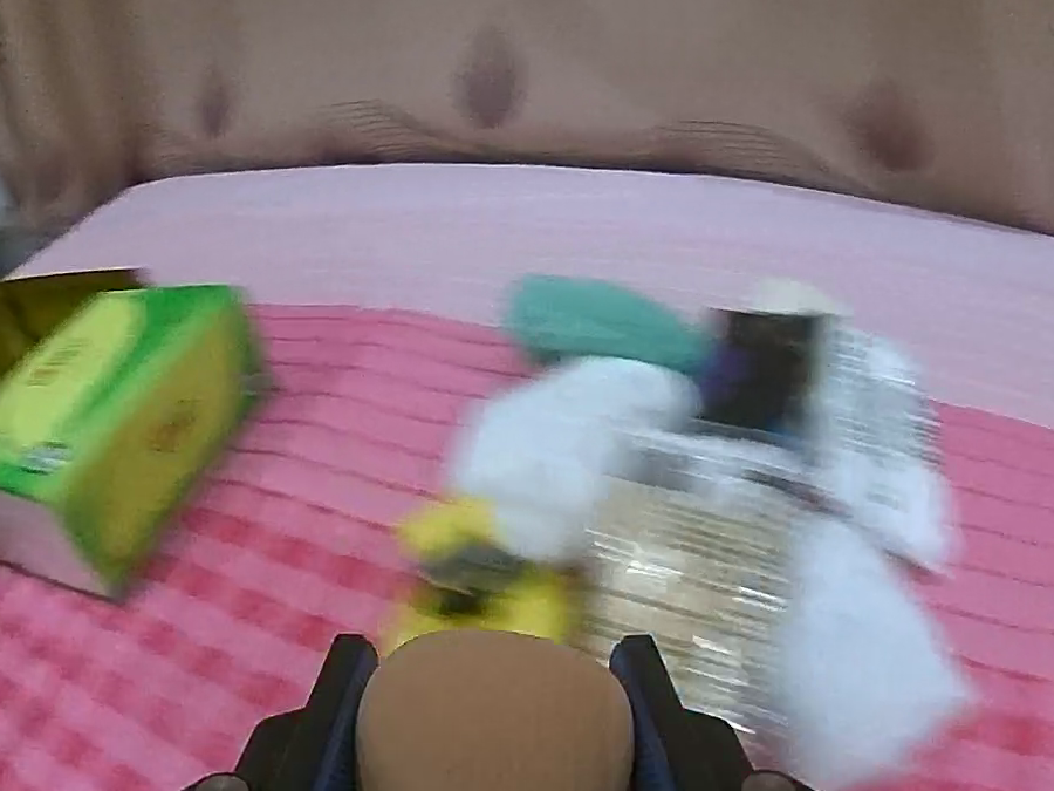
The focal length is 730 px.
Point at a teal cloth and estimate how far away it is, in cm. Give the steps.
Location: (593, 320)
Edges: (504, 315), (709, 333)
Size in the image = sqrt((709 - 504)**2 + (333 - 315)**2) = 206 px
Physical size ~ 7.8 cm
Distance from the camera = focal length * physical size / size in the image = 730 * 7.8 / 206 = 27.6 cm
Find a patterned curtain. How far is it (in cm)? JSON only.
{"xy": [616, 4], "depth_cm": 38.4}
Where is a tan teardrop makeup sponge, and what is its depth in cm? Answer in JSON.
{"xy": [495, 789], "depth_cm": 9.2}
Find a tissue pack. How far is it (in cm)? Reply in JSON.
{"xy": [113, 437], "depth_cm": 23.0}
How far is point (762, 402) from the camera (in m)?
0.230
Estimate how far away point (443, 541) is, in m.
0.196
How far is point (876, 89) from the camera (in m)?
0.349
